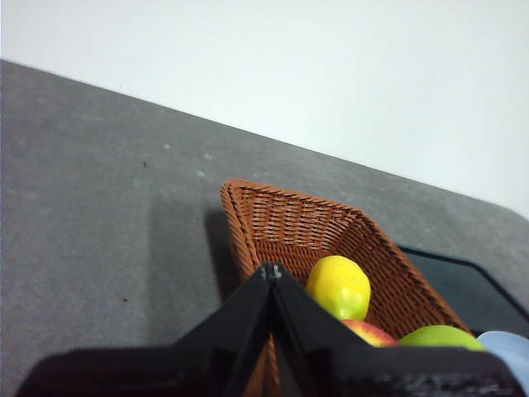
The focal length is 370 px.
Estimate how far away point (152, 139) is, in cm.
56.7
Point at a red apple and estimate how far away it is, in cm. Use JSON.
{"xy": [374, 335], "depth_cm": 23.8}
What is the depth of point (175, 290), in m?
0.315
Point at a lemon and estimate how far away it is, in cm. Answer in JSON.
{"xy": [339, 285], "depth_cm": 30.8}
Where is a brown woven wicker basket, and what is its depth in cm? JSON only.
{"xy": [291, 227], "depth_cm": 43.4}
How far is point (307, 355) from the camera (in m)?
0.072
